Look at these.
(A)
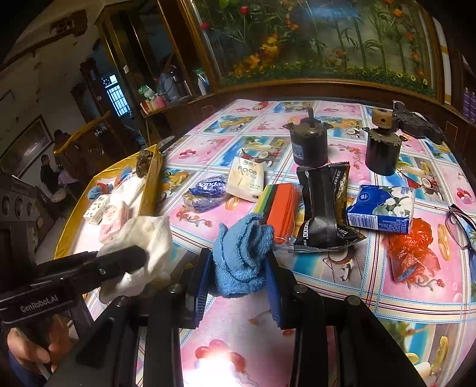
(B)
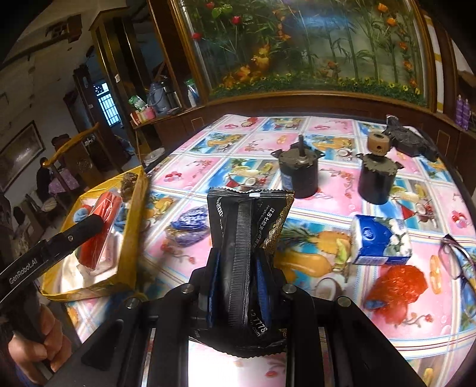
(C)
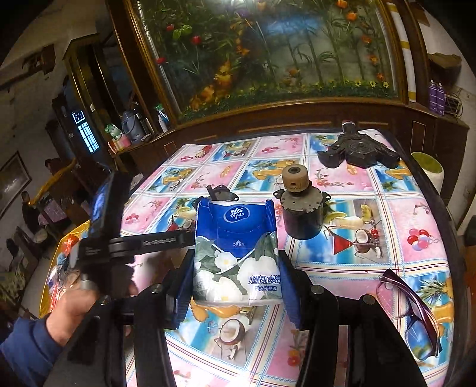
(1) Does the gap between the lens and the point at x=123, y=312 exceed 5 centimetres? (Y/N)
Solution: Y.
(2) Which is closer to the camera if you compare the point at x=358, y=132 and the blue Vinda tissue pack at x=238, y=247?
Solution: blue Vinda tissue pack at x=238, y=247
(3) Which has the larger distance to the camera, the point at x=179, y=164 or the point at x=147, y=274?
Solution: point at x=179, y=164
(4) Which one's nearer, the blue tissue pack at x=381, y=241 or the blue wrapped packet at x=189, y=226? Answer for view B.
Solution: blue tissue pack
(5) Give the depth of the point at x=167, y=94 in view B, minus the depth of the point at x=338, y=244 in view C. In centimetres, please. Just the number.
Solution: 124.4
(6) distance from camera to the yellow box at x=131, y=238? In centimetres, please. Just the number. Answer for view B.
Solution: 24.6
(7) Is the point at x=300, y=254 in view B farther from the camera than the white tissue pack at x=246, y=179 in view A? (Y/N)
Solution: N.
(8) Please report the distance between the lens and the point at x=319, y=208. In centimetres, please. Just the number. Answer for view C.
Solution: 21.2
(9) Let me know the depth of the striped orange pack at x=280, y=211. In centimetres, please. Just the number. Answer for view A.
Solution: 19.2
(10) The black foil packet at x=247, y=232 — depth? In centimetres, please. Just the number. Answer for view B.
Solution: 11.0
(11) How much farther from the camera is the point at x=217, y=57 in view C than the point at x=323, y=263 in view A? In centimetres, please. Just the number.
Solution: 82.4
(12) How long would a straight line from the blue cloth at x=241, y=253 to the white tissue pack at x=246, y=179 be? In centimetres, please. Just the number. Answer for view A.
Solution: 15.4
